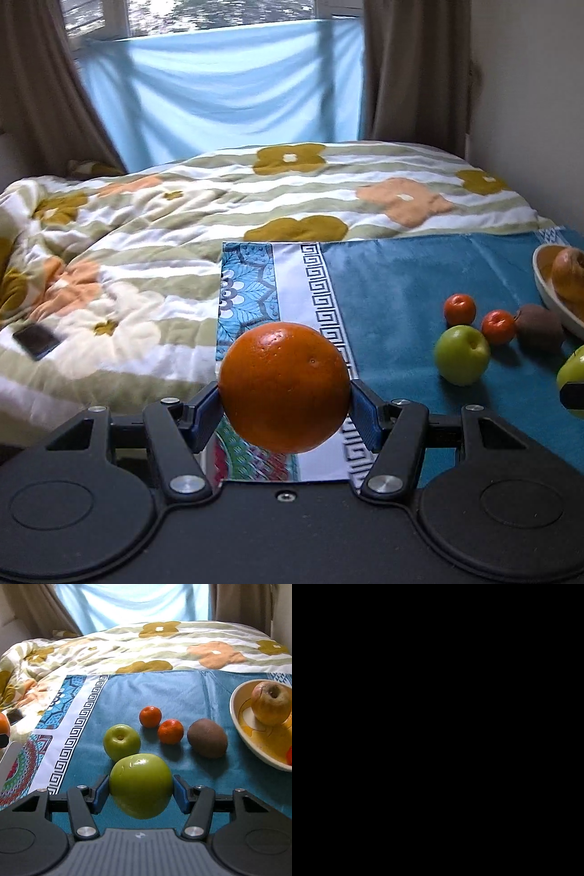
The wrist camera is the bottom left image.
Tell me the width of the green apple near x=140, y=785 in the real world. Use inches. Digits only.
1.8
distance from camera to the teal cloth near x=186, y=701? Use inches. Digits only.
13.1
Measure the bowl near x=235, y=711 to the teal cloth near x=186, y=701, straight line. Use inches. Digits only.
3.8
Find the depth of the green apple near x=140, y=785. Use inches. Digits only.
4.6
